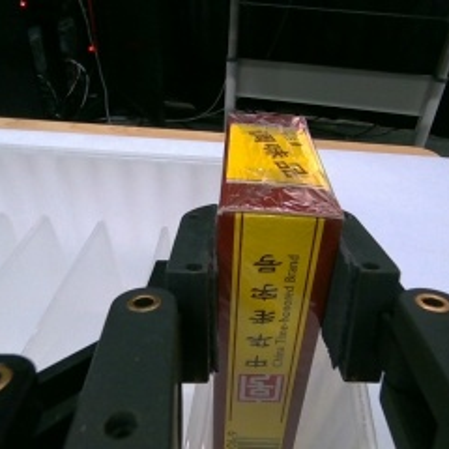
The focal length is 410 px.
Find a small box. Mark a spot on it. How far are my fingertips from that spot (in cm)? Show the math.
Where the fingertips would meet: at (261, 248), depth: about 11.2 cm
Small box: at (281, 212), depth: about 7.6 cm
Ahead = object depth - fingertip depth = 7.6 - 11.2 = -3.6 cm
Right of the fingertips: about 0.1 cm
Down from the fingertips: about -0.9 cm
Distance = sqrt(ahead^2 + right^2 + down^2) = sqrt((-3.6)^2 + 0.1^2 + (-0.9)^2) = 3.7 cm
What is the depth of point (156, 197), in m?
0.176
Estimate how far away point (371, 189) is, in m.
0.321
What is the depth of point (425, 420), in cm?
6.5
